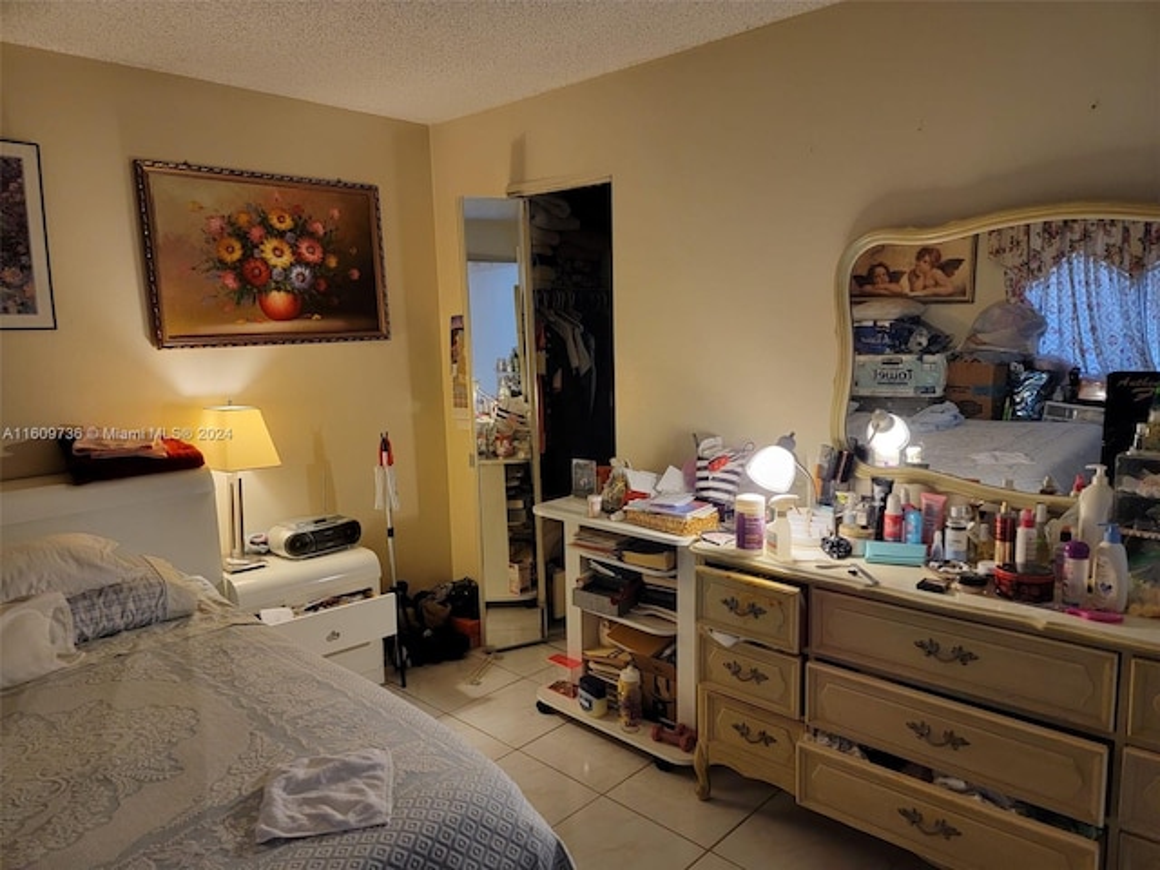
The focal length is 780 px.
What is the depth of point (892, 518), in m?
2.223
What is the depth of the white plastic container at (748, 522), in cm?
234.2
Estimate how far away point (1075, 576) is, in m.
1.845
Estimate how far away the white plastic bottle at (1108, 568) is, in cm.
178.7
